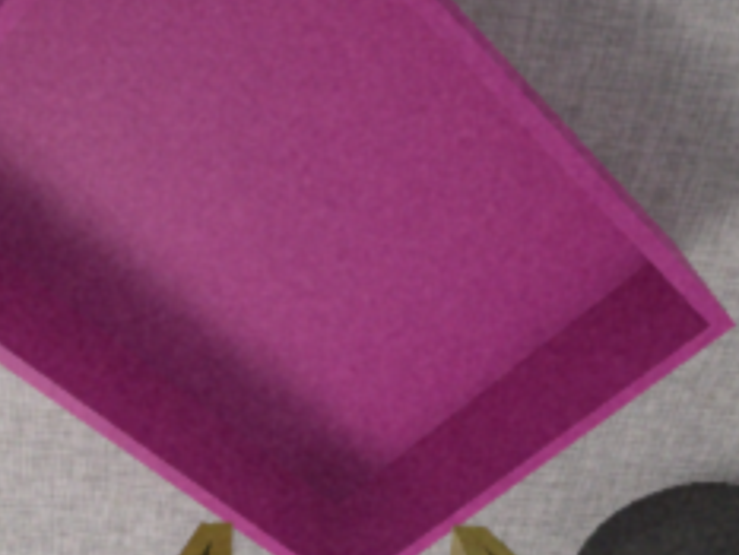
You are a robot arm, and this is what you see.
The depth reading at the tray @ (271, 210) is 352 millimetres.
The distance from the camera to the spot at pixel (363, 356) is 383 millimetres.
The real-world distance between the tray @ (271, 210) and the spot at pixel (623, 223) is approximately 106 millimetres.
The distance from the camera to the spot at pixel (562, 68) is 346 millimetres.
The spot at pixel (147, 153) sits 338 millimetres from the camera.
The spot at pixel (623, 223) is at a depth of 318 millimetres.
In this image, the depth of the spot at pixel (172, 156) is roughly 340 millimetres.
